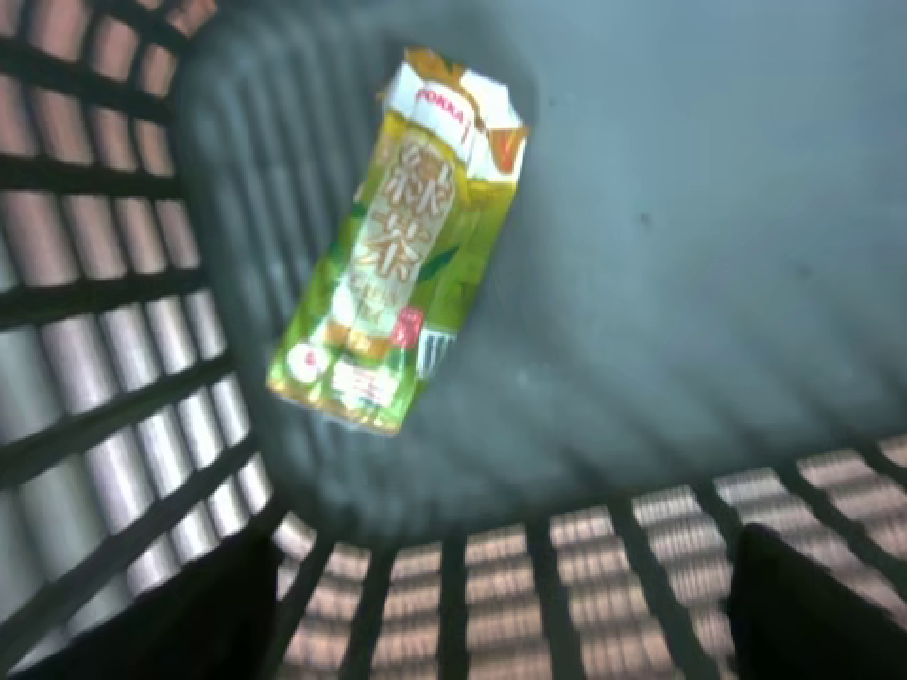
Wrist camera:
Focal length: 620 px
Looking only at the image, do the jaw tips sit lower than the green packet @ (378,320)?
Yes
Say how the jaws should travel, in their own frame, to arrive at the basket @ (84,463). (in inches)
left by 4.3, down by 1.1, forward by 2.4
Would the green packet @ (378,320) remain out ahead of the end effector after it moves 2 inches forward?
Yes
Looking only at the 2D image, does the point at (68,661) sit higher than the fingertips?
No
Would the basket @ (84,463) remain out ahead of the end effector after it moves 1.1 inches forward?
Yes
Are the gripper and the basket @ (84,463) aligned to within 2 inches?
No
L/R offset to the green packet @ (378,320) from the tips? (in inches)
left by 1.6
